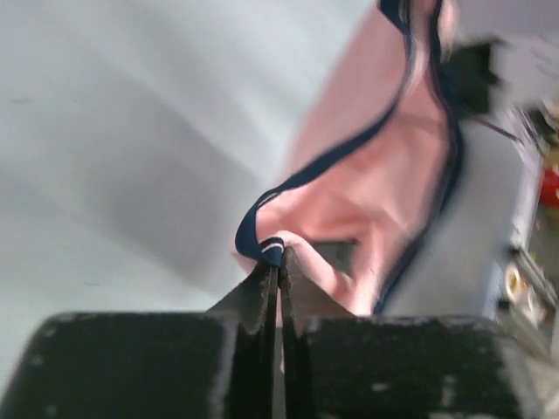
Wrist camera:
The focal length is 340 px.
| depth reading for pixel (165,304) | 30.0 centimetres. |
| pixel (163,209) camera distance | 30.1 centimetres. |
| pixel (113,123) depth | 27.8 centimetres. |
| pixel (191,291) observed depth | 31.5 centimetres. |
| pixel (170,230) distance to camera | 30.5 centimetres. |
| pixel (152,27) distance from viewpoint | 29.9 centimetres. |
